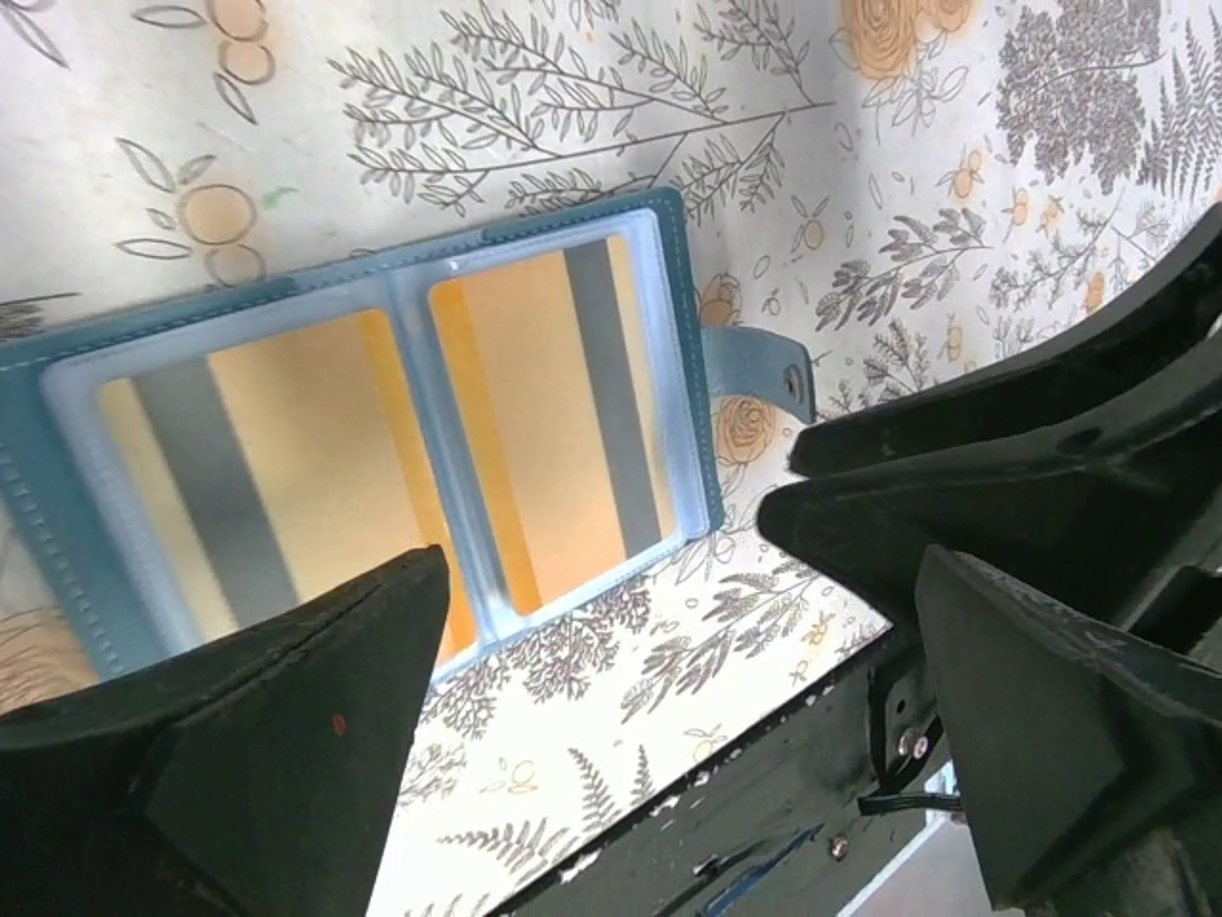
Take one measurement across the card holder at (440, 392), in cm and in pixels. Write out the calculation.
True size ≈ 17.8 cm
Opposite edges: (30, 551), (810, 371)
Apparent size = √((810 - 30)² + (551 - 371)²) = 800 px
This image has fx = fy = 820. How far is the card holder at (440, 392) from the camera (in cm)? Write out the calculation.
Distance from the camera = focal length · true size / apparent size = 820 · 17.8 / 800 = 18.2 cm
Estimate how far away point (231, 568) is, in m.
0.168
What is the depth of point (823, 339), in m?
0.282
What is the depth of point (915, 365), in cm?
32.2
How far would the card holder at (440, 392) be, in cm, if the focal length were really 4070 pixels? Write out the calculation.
Distance from the camera = focal length · true size / apparent size = 4070 · 17.8 / 800 = 90.6 cm
